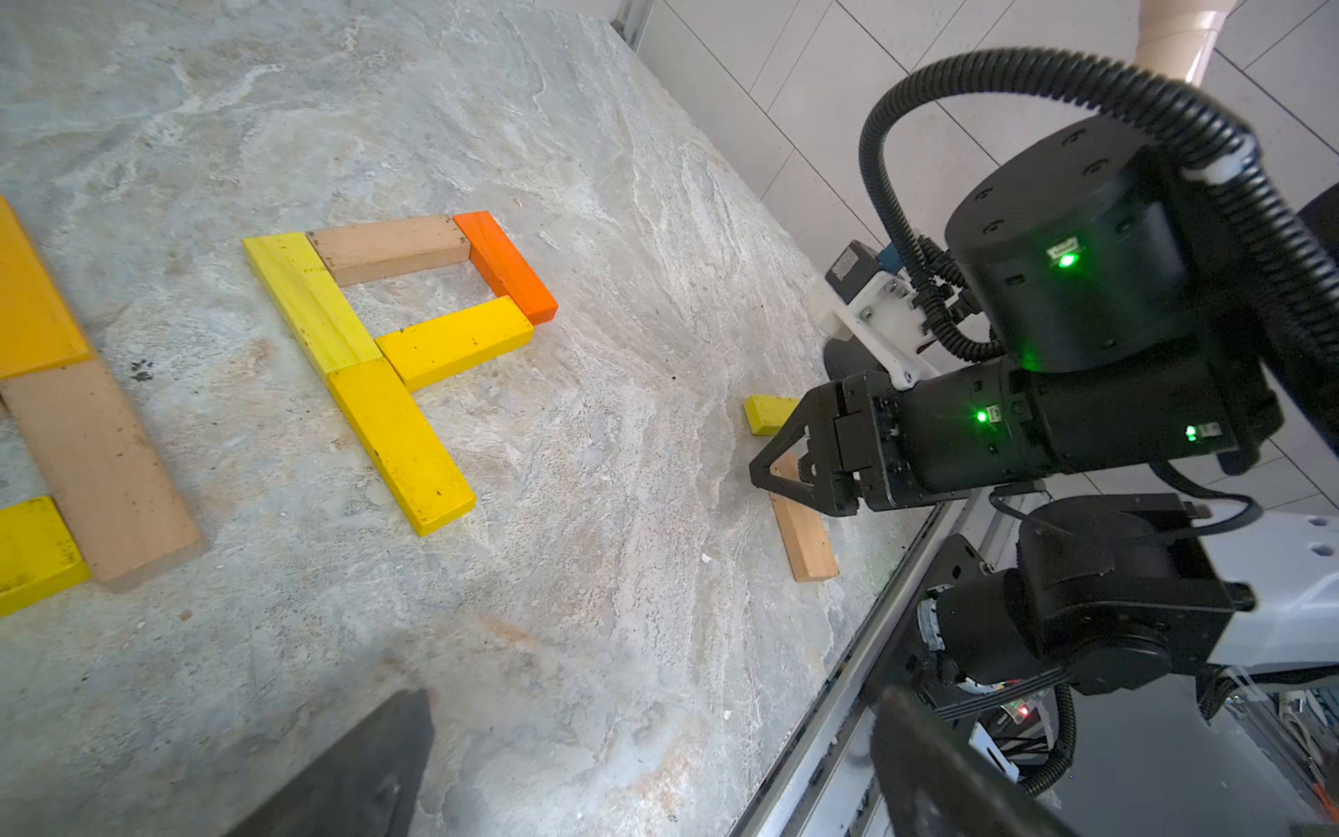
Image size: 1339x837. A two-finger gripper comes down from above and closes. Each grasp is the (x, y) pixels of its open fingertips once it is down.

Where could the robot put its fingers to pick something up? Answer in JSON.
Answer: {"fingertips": [[422, 297], [483, 404]]}

